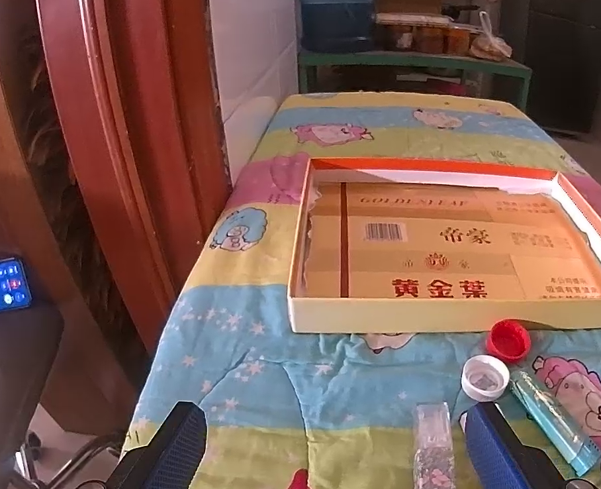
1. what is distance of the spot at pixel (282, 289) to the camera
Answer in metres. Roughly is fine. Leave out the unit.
0.32
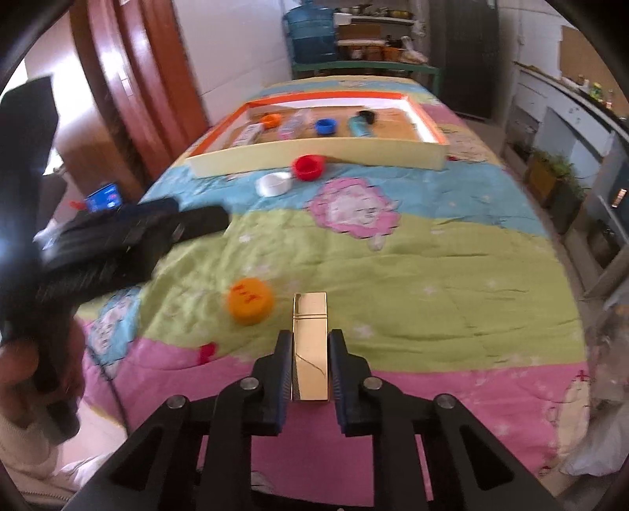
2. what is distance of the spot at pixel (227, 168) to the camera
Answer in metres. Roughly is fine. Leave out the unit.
0.25
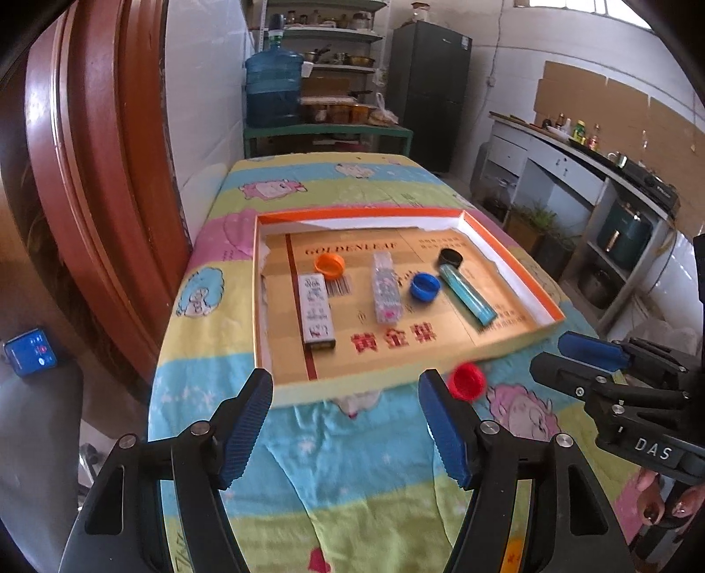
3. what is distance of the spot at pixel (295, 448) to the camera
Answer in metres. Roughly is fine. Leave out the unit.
0.16
